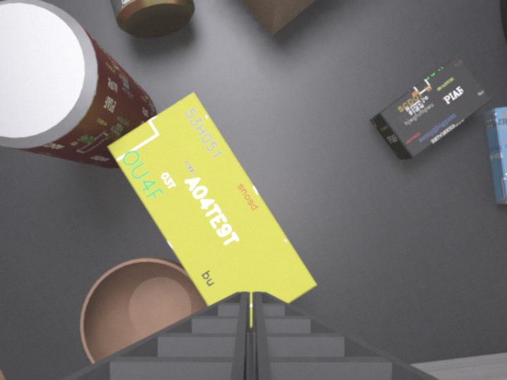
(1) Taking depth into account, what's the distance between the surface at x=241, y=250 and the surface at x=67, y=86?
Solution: Approx. 108 millimeters
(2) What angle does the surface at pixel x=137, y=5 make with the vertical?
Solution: Approx. 42 degrees
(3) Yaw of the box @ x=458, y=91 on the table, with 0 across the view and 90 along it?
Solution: Approx. 36 degrees
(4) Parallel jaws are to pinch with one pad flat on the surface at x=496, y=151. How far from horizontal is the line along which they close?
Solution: Approx. 0 degrees
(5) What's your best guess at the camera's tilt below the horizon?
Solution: Approx. 89 degrees
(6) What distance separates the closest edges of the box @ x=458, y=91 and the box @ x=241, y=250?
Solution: Approx. 101 millimeters
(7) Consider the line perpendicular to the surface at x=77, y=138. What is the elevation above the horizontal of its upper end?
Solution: Approx. 0 degrees
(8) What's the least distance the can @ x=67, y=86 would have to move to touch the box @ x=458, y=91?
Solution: Approx. 155 millimeters
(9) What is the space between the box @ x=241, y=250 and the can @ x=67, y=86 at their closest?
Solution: Approx. 7 millimeters
